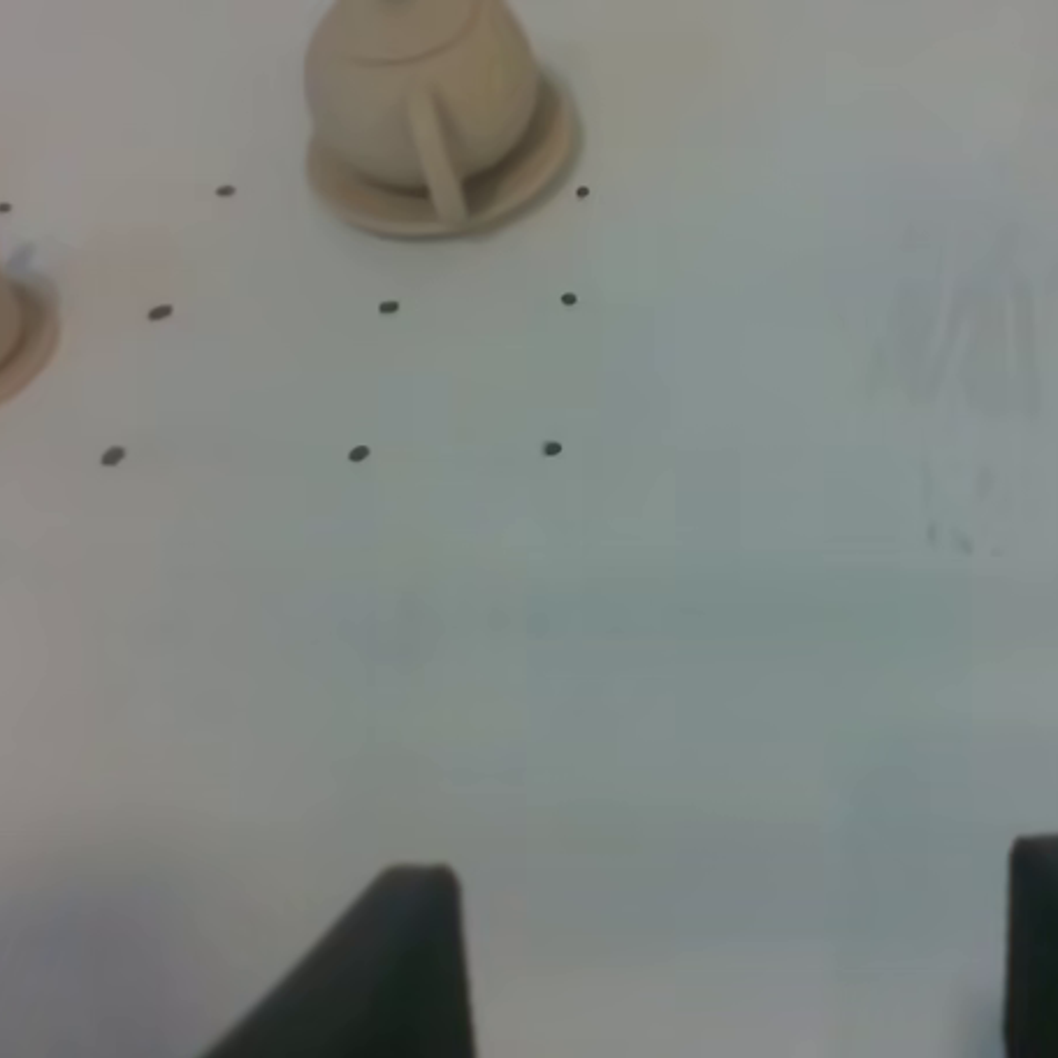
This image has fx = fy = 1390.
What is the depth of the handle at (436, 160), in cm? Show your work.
Physical size: about 5.3 cm
Edges: (416, 94), (455, 223)
Size in the image = sqrt((455 - 416)^2 + (223 - 94)^2) = 135 px
Distance = focal length * physical size / size in the image = 1390 * 5.3 / 135 = 54.6 cm
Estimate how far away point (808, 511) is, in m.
0.447
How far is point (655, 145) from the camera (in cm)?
59.0
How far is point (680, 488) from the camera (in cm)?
46.2
